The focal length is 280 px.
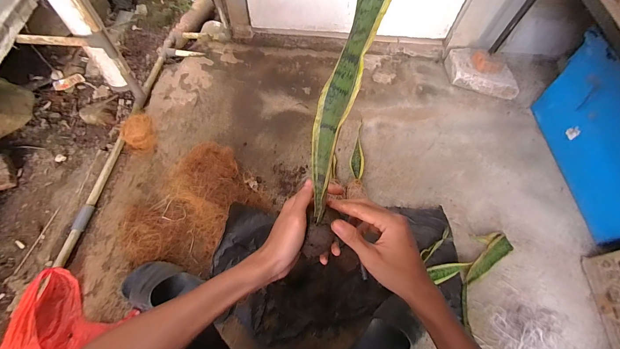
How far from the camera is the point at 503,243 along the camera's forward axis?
2.649ft

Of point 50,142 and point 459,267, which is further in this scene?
point 50,142

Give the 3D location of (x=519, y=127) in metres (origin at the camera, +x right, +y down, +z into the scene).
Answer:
(0.777, -0.176, 1.051)

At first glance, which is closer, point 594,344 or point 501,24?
point 594,344

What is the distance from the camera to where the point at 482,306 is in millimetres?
725

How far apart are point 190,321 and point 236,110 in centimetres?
82.5

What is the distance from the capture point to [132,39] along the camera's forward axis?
1204 millimetres

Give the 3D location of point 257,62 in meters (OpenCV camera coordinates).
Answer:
(-0.215, -0.456, 1.150)

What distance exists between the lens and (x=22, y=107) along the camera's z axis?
2.932ft

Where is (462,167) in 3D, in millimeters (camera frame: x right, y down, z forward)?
(512, -24, 948)

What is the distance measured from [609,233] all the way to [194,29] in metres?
1.73

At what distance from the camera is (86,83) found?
1070 millimetres

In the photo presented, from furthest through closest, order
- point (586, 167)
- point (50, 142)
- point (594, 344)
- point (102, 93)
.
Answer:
point (102, 93)
point (50, 142)
point (586, 167)
point (594, 344)

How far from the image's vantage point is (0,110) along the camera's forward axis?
84.3 centimetres

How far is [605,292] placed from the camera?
720 mm

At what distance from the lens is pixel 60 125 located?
0.99m

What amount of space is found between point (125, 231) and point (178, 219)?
14.6cm

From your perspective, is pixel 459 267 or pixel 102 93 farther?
pixel 102 93

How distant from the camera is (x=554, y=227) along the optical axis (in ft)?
2.83

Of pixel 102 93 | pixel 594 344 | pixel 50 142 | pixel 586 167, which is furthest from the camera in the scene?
pixel 102 93

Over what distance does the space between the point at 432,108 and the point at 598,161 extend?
1.614ft

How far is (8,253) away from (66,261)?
16.6cm

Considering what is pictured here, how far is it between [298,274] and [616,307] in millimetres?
779
